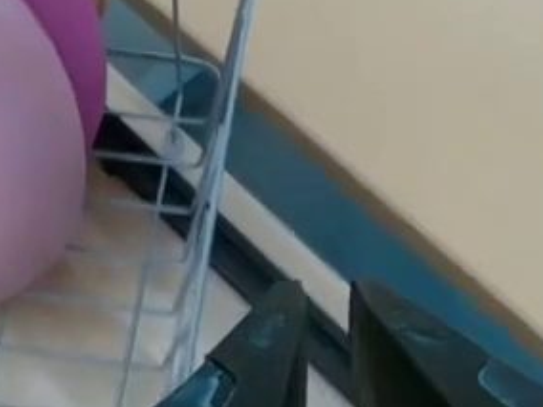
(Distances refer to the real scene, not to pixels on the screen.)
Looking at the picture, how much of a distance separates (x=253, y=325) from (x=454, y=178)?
0.983 feet

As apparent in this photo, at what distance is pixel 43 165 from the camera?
229 mm

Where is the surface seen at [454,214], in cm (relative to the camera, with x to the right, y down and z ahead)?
(10.3, 0.6, 35.1)

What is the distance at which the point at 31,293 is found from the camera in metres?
0.311

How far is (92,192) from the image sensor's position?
0.339m

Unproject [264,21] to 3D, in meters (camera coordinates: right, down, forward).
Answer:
(-0.005, -0.120, 0.410)

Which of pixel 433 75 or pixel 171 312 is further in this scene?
pixel 433 75

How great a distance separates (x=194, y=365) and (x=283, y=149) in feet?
0.441

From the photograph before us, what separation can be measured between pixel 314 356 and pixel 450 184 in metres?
0.131

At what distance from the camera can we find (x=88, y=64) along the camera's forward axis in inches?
9.80

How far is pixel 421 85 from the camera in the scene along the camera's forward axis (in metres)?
0.396

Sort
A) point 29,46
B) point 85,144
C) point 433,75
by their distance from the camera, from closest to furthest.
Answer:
point 29,46 → point 85,144 → point 433,75

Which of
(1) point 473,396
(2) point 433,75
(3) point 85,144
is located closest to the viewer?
(1) point 473,396

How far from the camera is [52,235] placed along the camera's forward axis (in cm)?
25.1

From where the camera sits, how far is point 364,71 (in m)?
0.397

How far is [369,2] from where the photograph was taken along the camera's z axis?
16.79 inches

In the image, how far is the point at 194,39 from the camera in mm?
395

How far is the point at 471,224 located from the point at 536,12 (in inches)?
7.27

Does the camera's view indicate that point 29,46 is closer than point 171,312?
Yes

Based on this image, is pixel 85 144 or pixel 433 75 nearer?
pixel 85 144

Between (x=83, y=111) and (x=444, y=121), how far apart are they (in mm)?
225

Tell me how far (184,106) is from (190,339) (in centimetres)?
13.7

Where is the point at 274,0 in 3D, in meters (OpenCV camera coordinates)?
(0.002, -0.137, 0.420)
